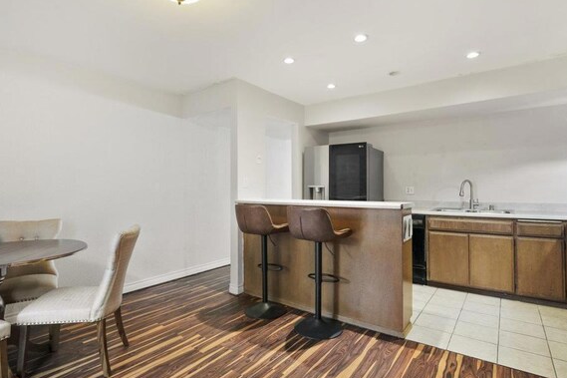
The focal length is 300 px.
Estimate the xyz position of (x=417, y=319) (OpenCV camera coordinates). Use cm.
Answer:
(123, 121, 276)

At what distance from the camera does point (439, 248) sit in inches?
143

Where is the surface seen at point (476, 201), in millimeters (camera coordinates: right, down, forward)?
(2538, 174, 3970)

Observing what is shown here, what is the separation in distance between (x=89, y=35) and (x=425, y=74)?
3.35 m

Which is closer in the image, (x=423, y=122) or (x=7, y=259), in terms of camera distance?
(x=7, y=259)

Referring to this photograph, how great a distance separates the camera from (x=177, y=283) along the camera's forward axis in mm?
3860

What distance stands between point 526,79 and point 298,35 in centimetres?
245

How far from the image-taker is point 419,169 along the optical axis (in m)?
4.43

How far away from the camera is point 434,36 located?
262 centimetres

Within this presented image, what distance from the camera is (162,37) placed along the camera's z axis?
2.59 metres

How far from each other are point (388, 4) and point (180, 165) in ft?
10.1

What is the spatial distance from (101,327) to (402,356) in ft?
6.84

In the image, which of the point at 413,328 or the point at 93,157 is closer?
the point at 413,328

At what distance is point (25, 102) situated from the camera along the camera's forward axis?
2.82m

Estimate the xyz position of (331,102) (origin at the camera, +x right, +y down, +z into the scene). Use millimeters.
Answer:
(695, -1260, 4408)

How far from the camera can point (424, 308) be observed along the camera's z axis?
9.92 ft

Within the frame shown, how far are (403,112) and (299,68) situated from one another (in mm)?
1513

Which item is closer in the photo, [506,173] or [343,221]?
[343,221]

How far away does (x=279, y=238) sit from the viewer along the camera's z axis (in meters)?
3.15

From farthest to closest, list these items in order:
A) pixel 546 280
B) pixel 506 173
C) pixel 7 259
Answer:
pixel 506 173
pixel 546 280
pixel 7 259

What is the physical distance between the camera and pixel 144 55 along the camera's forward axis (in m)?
2.90

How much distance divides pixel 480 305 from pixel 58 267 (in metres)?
4.34

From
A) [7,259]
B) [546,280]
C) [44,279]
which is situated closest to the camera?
[7,259]
